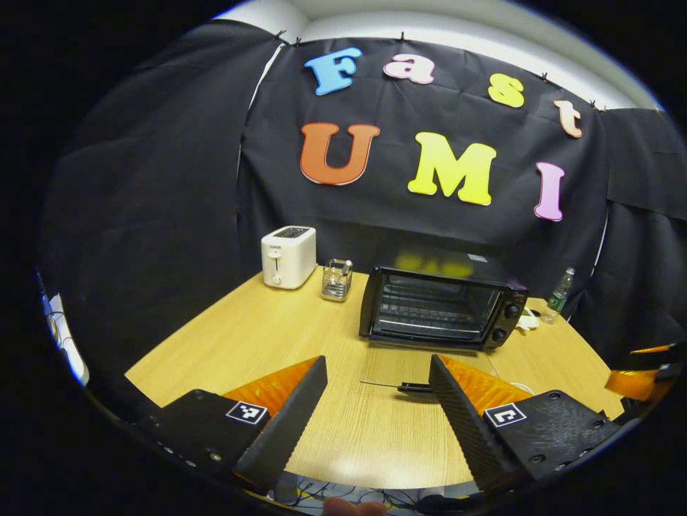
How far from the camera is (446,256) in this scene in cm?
49.0

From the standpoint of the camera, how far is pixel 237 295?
0.581m

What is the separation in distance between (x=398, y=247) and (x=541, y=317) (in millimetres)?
536

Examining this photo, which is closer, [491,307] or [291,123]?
[491,307]

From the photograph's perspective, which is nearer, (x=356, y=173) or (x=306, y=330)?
(x=306, y=330)

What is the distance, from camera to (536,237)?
693 millimetres

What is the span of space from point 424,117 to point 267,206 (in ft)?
2.427

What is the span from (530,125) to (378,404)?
1.175m

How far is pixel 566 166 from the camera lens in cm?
54.1

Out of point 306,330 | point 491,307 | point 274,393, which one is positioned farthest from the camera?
point 306,330

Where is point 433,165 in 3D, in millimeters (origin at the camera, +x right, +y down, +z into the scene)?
(318, -399, 740)

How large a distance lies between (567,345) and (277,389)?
27.83 inches

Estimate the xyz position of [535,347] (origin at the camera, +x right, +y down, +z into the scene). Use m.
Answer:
(0.457, 0.252, 0.370)

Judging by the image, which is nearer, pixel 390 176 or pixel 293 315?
pixel 293 315

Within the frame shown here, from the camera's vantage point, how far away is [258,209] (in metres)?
0.900

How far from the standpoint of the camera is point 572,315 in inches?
26.15

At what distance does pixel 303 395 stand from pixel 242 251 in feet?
3.097

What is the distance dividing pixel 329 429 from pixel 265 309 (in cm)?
36.5

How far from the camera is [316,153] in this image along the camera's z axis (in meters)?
0.805

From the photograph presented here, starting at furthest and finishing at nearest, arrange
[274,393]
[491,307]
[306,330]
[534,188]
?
[534,188] → [306,330] → [491,307] → [274,393]

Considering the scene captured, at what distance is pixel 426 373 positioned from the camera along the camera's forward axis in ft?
1.153

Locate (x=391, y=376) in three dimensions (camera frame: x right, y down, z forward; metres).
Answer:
(0.077, 0.240, 0.351)

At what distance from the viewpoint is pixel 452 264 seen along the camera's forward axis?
42.8cm
